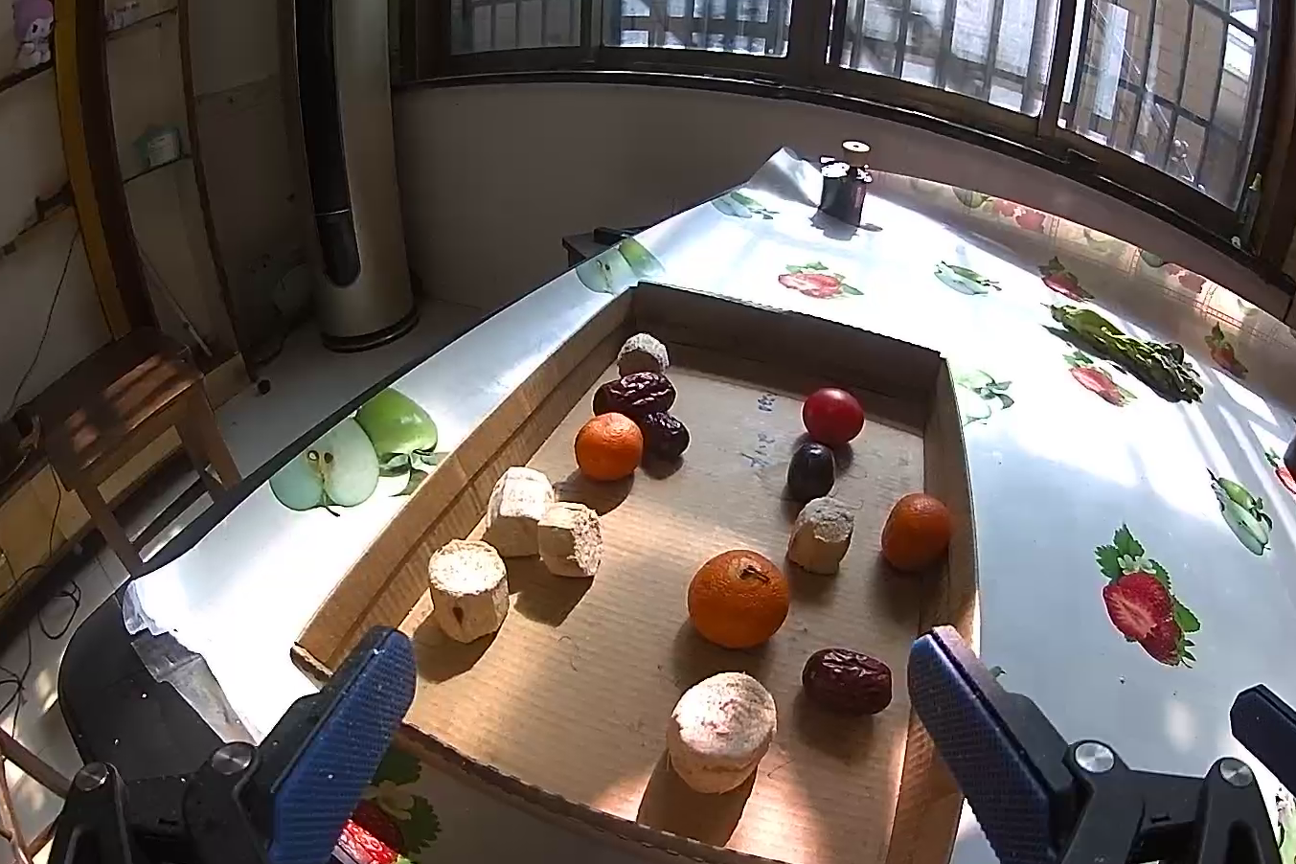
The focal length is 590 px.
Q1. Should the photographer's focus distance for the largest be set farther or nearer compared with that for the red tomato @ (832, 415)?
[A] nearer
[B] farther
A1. [A] nearer

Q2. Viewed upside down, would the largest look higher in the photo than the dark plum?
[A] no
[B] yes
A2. [B] yes

